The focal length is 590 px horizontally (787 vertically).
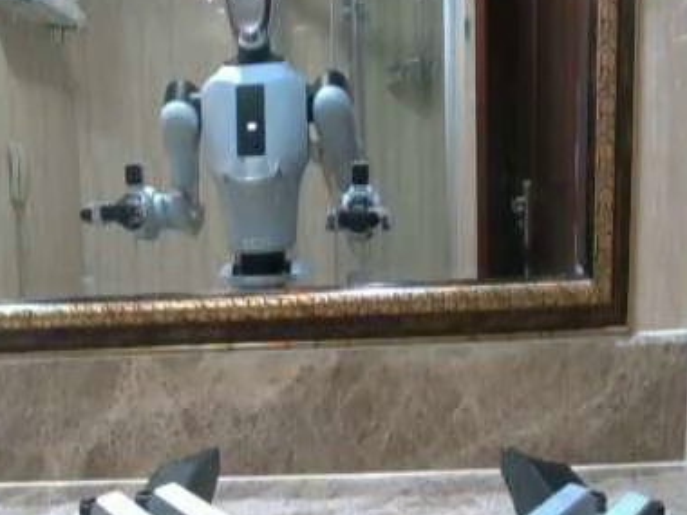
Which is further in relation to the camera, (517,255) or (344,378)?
(517,255)

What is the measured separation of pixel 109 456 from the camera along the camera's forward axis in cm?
74.1

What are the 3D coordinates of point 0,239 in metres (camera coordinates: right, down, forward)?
(-1.468, -0.057, 2.462)

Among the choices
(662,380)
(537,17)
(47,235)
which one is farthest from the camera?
(47,235)

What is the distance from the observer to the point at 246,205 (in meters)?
1.539

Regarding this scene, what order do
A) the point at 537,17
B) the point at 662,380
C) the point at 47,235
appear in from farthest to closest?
the point at 47,235
the point at 537,17
the point at 662,380

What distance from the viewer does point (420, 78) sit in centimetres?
303.6

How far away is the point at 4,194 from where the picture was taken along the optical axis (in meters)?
2.489

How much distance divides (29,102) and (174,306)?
239.5 cm

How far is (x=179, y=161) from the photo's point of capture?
63.47 inches

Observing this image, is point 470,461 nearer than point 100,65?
Yes

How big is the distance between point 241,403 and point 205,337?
78mm

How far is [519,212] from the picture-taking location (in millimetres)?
1786

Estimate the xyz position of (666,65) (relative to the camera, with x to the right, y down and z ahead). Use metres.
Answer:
(0.384, -0.171, 0.707)

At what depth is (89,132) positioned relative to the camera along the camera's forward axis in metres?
3.100

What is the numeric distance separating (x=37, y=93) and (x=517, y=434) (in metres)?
2.717

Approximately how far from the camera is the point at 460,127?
2.364 metres

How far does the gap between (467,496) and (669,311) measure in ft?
1.006

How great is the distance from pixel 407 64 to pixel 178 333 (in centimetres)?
250.7

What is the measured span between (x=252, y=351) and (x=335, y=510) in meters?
0.178

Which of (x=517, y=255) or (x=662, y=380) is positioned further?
(x=517, y=255)

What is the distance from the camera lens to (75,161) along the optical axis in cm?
307.1

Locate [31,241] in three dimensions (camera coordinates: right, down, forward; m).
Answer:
(-1.451, -0.056, 2.679)
